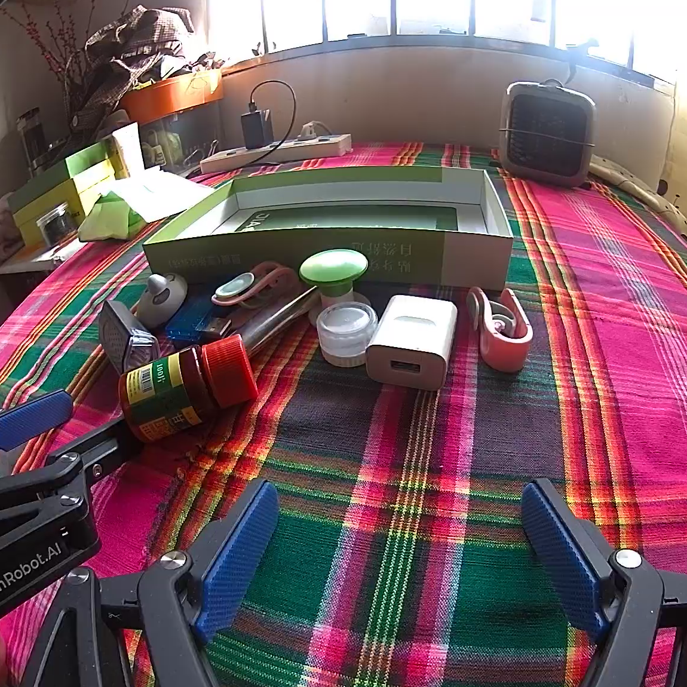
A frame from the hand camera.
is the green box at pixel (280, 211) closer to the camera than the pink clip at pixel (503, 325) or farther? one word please Farther.
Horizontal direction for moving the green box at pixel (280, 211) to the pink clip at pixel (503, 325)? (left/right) Right.
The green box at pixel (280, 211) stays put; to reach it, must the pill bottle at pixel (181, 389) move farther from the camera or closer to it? Farther.
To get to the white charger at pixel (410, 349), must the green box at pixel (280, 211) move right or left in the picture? Right.
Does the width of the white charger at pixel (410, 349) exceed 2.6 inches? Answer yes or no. No.
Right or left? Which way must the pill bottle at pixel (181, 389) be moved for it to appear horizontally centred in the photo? Right.
